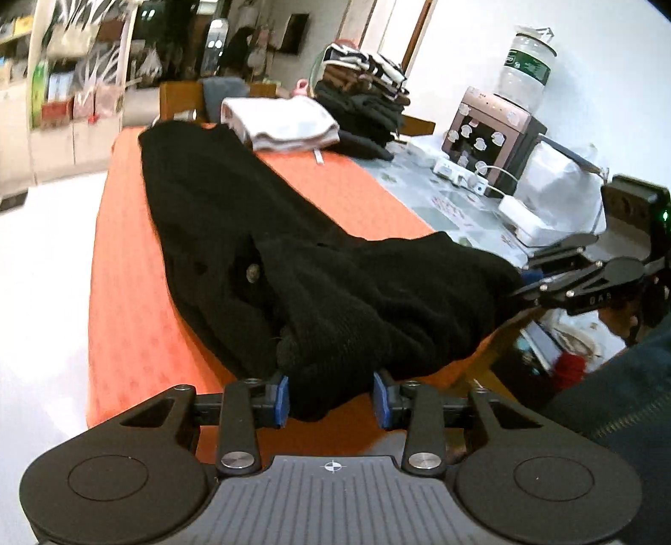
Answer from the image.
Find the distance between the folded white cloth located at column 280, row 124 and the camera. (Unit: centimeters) 72.1 cm.
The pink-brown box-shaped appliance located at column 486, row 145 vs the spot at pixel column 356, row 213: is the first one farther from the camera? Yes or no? Yes.
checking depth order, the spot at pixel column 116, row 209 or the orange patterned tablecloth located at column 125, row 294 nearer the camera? The orange patterned tablecloth located at column 125, row 294.
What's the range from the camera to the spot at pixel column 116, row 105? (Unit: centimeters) 171.2 cm.
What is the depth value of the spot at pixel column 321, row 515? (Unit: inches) 1.7 in.
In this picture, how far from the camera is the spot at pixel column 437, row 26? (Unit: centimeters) 120.3 cm.
